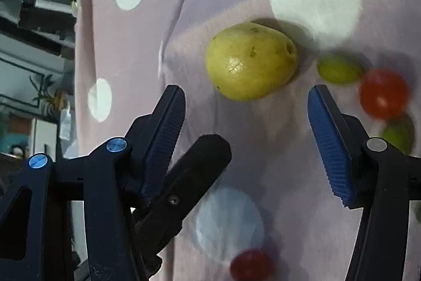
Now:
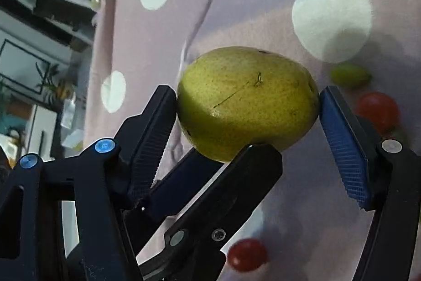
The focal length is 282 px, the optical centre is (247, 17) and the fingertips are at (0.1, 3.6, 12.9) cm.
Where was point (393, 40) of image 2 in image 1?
[387, 17]
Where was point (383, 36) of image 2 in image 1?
[375, 14]
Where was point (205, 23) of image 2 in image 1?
[181, 18]
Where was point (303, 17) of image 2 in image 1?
[282, 0]
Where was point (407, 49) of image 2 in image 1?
[403, 25]
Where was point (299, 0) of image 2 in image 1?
out of view
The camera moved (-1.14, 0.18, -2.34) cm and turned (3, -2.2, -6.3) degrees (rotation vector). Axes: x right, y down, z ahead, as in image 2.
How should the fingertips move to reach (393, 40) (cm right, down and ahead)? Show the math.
Same point in image 1: (387, 17)
Lens distortion: too large to triangulate
Estimated depth ≈ 17.5 cm
Right of the camera ≈ 10.0 cm
Down from the camera ≈ 1.5 cm
Offset = (right, down, depth) − fingertips = (10.0, 1.5, 17.5) − (0.1, 3.6, 12.9) = (9.9, -2.1, 4.6) cm
Would closing now pinch that exact spot? no
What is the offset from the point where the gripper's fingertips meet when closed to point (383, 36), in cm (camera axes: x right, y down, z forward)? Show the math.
Same point in image 1: (375, 14)
Lens distortion: too large to triangulate
Estimated depth ≈ 18.1 cm
Right of the camera ≈ 9.5 cm
Down from the camera ≈ 1.3 cm
Offset = (right, down, depth) − fingertips = (9.5, 1.3, 18.1) − (0.1, 3.6, 12.9) = (9.4, -2.3, 5.2) cm
Would closing now pinch that exact spot? no
